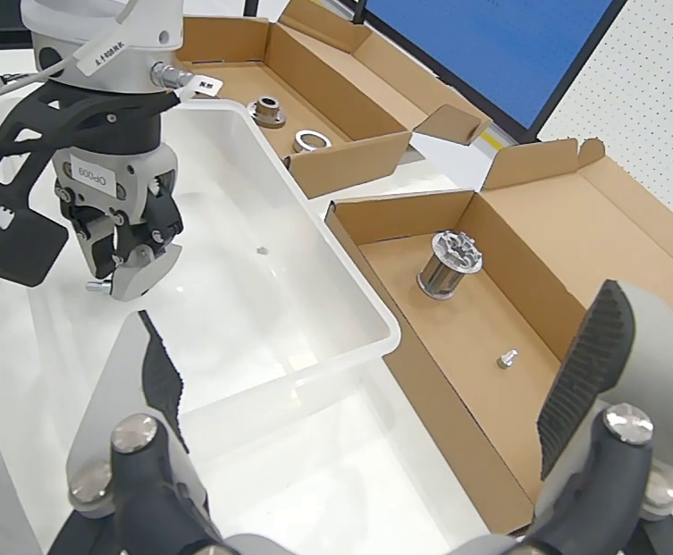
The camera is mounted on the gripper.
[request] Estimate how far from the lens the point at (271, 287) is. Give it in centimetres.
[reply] 40.9 centimetres
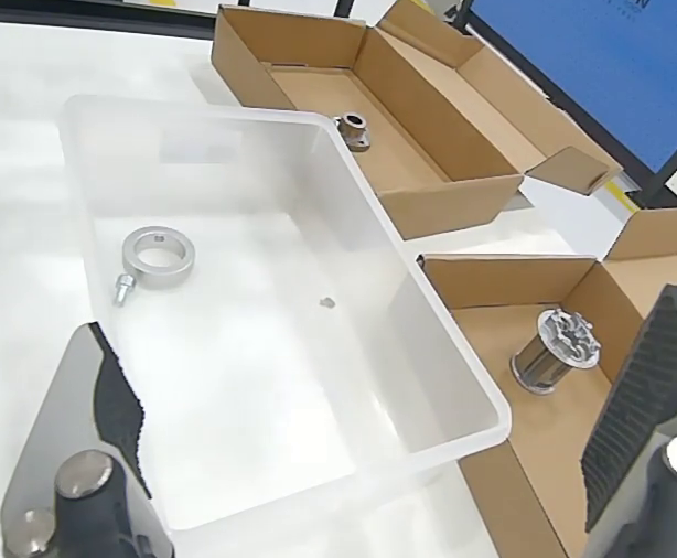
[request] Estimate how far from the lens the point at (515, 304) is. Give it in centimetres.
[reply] 50.5 centimetres
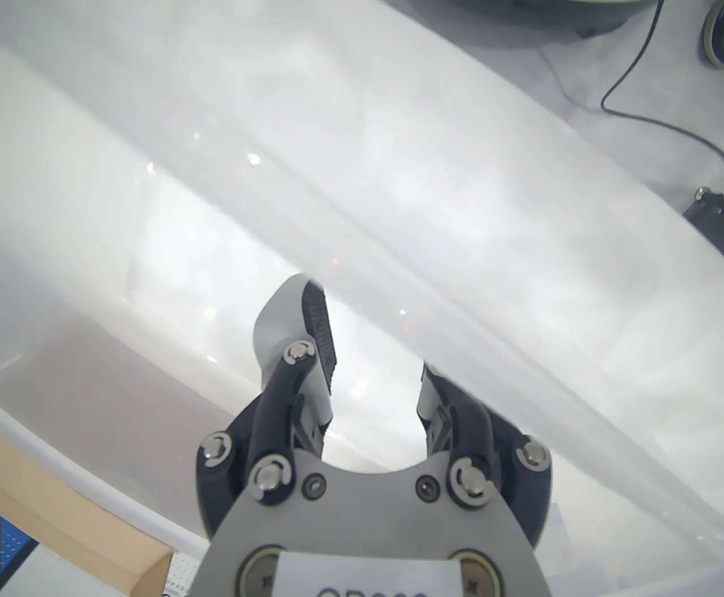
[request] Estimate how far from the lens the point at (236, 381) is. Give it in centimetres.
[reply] 21.2 centimetres
